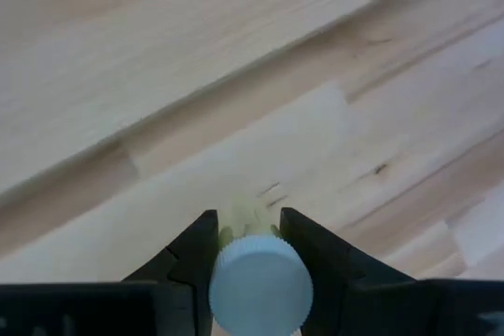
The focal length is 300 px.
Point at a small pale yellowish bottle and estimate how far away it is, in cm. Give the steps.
Location: (259, 281)
Endpoints: (215, 266), (303, 266)
Size in the image = 303 − 215 = 88 px
Actual size ≈ 2.0 cm
Depth = focal length × actual size ÷ size in the image = 300 × 2.0 ÷ 88 = 6.8 cm
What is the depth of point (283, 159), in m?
0.206
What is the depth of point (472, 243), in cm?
22.6
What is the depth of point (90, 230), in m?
0.188
